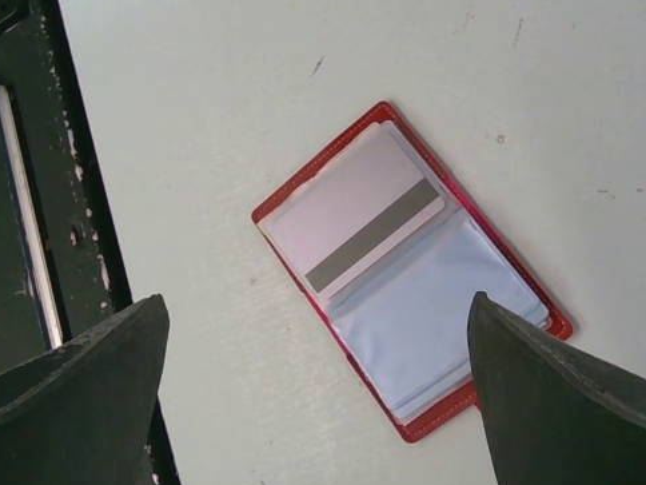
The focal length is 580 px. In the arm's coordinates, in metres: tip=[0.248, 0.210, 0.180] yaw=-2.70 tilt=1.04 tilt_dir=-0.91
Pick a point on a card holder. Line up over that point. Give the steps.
Card holder: at (410, 273)
Going straight down, the gripper lands at: (423, 309)
Gap right in the image: about -0.006 m
Gap up in the image: about 0.020 m
Image right, in the arm's axes = (cos(yaw), sin(yaw)) = (cos(-2.70), sin(-2.70)) = (-0.904, -0.427)
Image up, in the arm's axes = (-sin(yaw), cos(yaw)) = (0.427, -0.904)
Move = gap right * image right + gap up * image up = -0.006 * (-0.904, -0.427) + 0.020 * (0.427, -0.904) = (0.014, -0.016) m
Goal = tip + move = (0.248, 0.210) + (0.014, -0.016) = (0.262, 0.194) m
Distance to move = sqrt(0.014^2 + (-0.016)^2) = 0.021 m
Lined up already (within 0.02 m)? 0.021 >= 0.02, so no
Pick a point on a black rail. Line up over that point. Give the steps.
Black rail: at (6, 126)
Going straight down, the gripper lands at: (423, 309)
Gap right in the image: about -0.309 m
Gap up in the image: about 0.137 m
Image right, in the arm's axes = (cos(yaw), sin(yaw)) = (cos(-2.70), sin(-2.70)) = (-0.904, -0.427)
Image up, in the arm's axes = (-sin(yaw), cos(yaw)) = (0.427, -0.904)
Move = gap right * image right + gap up * image up = -0.309 * (-0.904, -0.427) + 0.137 * (0.427, -0.904) = (0.338, 0.008) m
Goal = tip + move = (0.248, 0.210) + (0.338, 0.008) = (0.586, 0.218) m
Distance to move = sqrt(0.338^2 + 0.008^2) = 0.338 m
Lined up already (within 0.02 m)? 0.338 >= 0.02, so no
